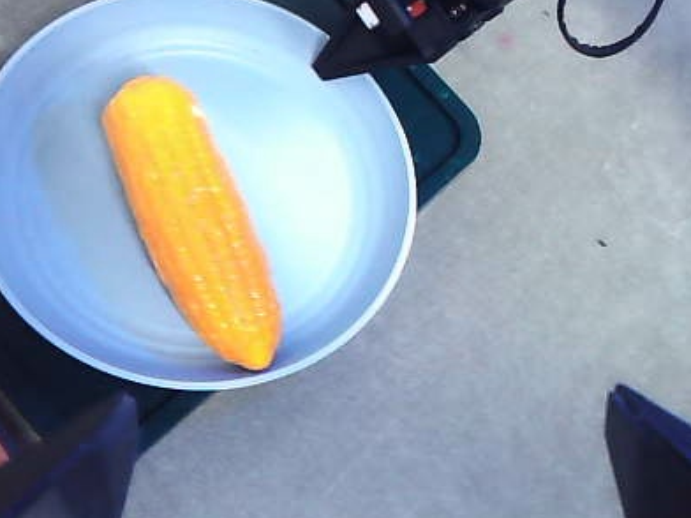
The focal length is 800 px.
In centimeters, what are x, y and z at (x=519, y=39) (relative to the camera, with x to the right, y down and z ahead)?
(10.5, -13.3, 47.7)

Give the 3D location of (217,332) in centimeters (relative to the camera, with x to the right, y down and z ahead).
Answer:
(-5.5, 3.2, 35.1)

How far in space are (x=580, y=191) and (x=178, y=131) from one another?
9.02 inches

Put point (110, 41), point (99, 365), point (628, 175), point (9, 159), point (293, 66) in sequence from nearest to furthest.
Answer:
1. point (99, 365)
2. point (9, 159)
3. point (110, 41)
4. point (293, 66)
5. point (628, 175)

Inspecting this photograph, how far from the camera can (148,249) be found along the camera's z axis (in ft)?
1.204

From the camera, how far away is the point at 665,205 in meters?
0.466

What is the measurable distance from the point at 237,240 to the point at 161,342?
5.7cm

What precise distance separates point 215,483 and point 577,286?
21.5 cm

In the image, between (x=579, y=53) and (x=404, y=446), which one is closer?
(x=404, y=446)

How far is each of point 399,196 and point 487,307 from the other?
77 millimetres

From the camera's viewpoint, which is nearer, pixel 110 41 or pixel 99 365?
pixel 99 365

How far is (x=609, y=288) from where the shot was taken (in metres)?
0.440

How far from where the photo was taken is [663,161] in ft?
1.560

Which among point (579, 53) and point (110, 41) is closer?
point (110, 41)

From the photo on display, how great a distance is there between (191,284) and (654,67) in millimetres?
327

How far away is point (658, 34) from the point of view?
0.506 metres

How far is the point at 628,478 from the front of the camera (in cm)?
11.1

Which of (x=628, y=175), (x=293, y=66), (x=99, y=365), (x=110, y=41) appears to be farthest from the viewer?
(x=628, y=175)

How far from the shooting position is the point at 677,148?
0.481m

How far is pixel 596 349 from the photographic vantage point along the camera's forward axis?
0.426 m

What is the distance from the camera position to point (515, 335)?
41.7cm

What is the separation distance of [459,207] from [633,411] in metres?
0.327

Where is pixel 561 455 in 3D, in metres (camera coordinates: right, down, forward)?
(0.108, 0.098, 0.403)
